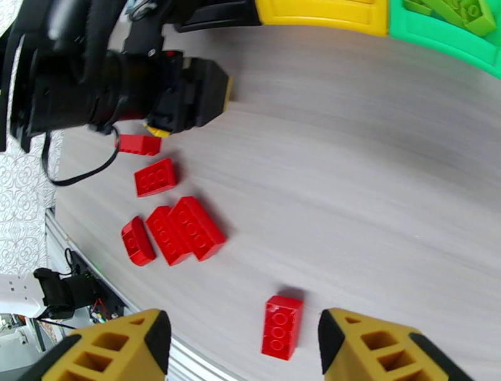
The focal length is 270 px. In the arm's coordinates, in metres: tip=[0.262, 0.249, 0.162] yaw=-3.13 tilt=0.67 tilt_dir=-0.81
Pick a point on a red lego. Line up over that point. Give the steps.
Red lego: pixel (284, 311)
Spot straight below the gripper: (334, 246)
Offset right in the image ≈ -0.038 m
Offset up in the image ≈ -0.061 m
Image right, in the arm's axes = (cos(yaw), sin(yaw)) = (cos(-3.13), sin(-3.13)) = (-1.000, -0.012)
Image up, in the arm's axes = (-sin(yaw), cos(yaw)) = (0.012, -1.000)
Move = offset right × image right + offset up × image up = -0.038 × (-1.000, -0.012) + (-0.061) × (0.012, -1.000) = (0.037, 0.061) m
New position = tip + move = (0.262, 0.249) + (0.037, 0.061) = (0.299, 0.310) m
Length of the move = √(0.037² + 0.061²) = 0.071 m
Lined up before the move (within 0.02 m)? 0.071 ≥ 0.02, so no
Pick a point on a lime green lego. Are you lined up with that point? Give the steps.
Lime green lego: pixel (425, 9)
Spot straight below the gripper: (334, 246)
Offset right in the image ≈ 0.111 m
Offset up in the image ≈ 0.211 m
Image right, in the arm's axes = (cos(yaw), sin(yaw)) = (cos(-3.13), sin(-3.13)) = (-1.000, -0.012)
Image up, in the arm's axes = (-sin(yaw), cos(yaw)) = (0.012, -1.000)
Move = offset right × image right + offset up × image up = 0.111 × (-1.000, -0.012) + 0.211 × (0.012, -1.000) = (-0.108, -0.212) m
New position = tip + move = (0.262, 0.249) + (-0.108, -0.212) = (0.154, 0.037) m
Length of the move = √((-0.108)² + (-0.212)²) = 0.238 m
Lined up (within 0.02 m)? 0.238 ≥ 0.02, so no
